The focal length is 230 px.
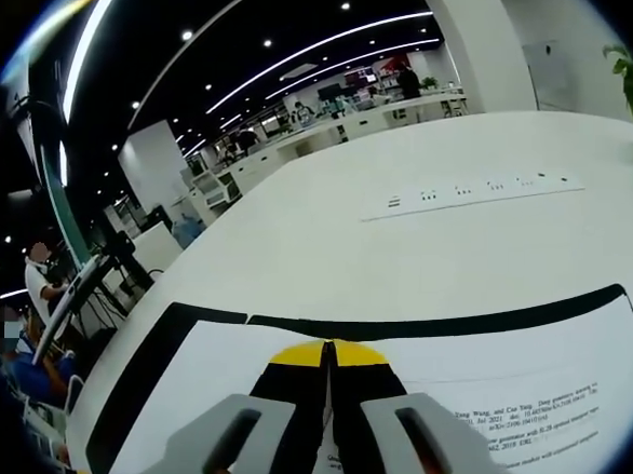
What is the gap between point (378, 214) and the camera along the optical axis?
0.805 ft

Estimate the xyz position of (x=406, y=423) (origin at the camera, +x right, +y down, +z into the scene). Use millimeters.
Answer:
(26, 55, 46)

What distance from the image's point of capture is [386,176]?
1.096ft

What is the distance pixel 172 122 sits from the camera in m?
4.085

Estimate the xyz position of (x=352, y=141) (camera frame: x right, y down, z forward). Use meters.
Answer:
(0.122, -0.329, 0.733)

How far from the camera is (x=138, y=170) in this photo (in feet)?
10.653

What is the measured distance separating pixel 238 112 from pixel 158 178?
2.830 meters

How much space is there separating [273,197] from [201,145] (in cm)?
592.7

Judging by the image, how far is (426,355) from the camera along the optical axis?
90mm

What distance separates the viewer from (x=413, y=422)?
0.148ft

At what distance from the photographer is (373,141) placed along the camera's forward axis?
60.9 cm

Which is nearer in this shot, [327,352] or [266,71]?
[327,352]

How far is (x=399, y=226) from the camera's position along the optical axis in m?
0.209

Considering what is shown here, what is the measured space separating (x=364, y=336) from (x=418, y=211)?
147 mm

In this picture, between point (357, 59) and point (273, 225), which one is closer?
point (273, 225)

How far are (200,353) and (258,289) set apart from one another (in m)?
0.087
